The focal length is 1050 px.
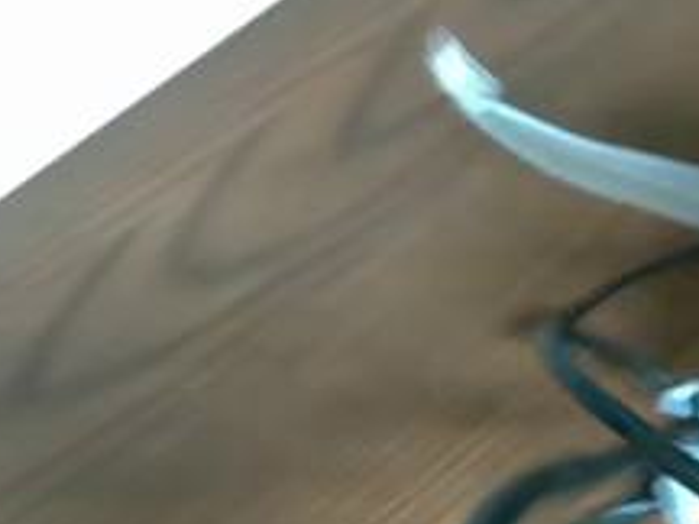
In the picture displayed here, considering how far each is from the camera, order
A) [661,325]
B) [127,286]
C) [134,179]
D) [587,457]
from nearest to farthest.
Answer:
[587,457] < [661,325] < [127,286] < [134,179]

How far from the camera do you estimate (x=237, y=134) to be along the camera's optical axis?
55.2cm

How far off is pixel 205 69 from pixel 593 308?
0.249 m

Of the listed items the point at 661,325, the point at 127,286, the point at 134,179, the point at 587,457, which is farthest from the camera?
the point at 134,179

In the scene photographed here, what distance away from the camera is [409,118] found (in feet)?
1.785

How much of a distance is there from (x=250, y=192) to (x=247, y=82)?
73mm

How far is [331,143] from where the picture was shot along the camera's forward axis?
1.774ft

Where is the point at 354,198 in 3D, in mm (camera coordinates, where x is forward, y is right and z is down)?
(520, 3, -30)

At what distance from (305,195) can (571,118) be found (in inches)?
5.47

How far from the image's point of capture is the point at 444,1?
58.8cm

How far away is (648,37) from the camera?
1.822 ft

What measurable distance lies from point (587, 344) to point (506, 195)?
90 mm

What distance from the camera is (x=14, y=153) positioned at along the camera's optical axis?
1.771 ft

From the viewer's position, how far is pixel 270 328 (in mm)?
484

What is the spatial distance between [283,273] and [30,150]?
5.85 inches

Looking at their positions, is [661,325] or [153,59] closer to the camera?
[661,325]

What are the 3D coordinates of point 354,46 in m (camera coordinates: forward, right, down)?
(0.576, 0.004, -0.114)

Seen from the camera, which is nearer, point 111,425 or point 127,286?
point 111,425

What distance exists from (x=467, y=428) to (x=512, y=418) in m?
0.020

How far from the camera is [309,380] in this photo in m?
0.468

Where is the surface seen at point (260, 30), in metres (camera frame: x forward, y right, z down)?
(0.592, -0.047, -0.125)

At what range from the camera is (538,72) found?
1.805 ft

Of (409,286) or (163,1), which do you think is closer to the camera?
(409,286)
